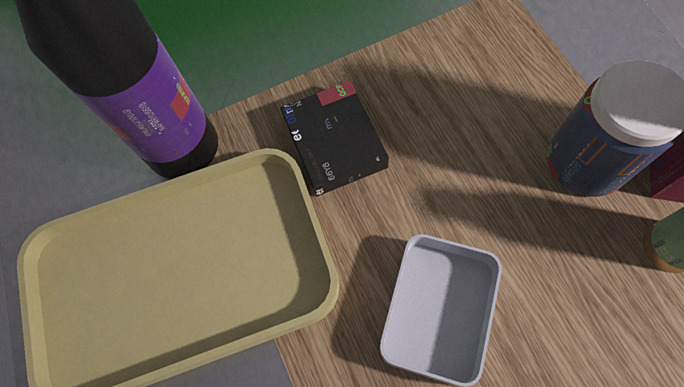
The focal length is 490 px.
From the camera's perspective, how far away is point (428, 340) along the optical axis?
1.355ft

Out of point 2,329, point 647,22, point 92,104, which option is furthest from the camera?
point 2,329

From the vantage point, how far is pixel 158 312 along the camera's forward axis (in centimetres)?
43.7

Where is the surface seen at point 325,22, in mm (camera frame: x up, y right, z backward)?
(195, -19, -551)

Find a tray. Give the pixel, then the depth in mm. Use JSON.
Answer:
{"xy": [442, 310], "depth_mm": 421}

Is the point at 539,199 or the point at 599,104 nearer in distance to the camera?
the point at 599,104

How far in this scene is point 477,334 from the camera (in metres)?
0.412

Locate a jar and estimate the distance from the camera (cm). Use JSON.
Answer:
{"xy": [618, 127], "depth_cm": 35.6}

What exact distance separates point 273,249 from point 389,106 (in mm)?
190

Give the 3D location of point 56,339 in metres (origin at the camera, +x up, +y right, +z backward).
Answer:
(-0.130, -0.255, -0.434)

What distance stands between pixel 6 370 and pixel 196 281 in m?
1.085

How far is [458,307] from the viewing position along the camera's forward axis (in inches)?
16.60

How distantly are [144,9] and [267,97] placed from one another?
0.662 ft

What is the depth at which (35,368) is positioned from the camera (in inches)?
16.06

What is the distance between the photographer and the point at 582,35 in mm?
522

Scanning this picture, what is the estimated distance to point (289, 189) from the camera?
1.552ft

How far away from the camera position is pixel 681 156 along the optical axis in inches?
16.07

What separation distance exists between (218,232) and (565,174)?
0.325 m

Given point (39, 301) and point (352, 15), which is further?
point (352, 15)

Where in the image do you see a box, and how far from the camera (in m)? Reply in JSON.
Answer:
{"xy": [335, 138], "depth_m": 0.464}
